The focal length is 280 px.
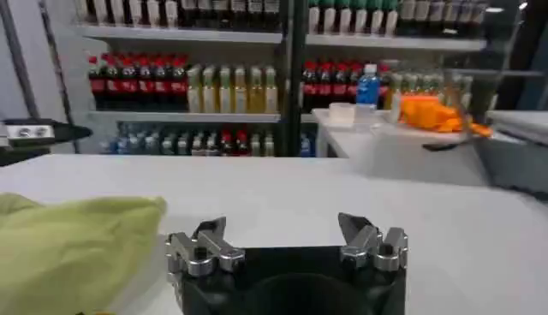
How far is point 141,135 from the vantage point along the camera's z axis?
55.72 inches

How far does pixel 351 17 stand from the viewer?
1287mm

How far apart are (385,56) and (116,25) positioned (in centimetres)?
134.8

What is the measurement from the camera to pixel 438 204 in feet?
1.615

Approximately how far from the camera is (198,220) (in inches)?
16.66

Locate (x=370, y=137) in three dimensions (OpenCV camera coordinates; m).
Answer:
(0.281, -0.077, 0.859)

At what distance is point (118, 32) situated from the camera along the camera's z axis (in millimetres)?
1198

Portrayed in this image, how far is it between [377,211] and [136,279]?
1.166ft

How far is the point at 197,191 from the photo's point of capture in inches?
19.95

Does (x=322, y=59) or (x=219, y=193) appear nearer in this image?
(x=219, y=193)

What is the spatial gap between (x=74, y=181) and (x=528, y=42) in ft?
9.677

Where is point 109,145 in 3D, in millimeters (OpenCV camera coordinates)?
(-822, -83, 1376)

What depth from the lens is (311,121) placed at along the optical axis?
1.327m

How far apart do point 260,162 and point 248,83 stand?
790mm

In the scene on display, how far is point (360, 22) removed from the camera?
50.72 inches

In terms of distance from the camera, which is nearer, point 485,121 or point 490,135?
point 490,135

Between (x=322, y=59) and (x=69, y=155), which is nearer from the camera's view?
(x=69, y=155)
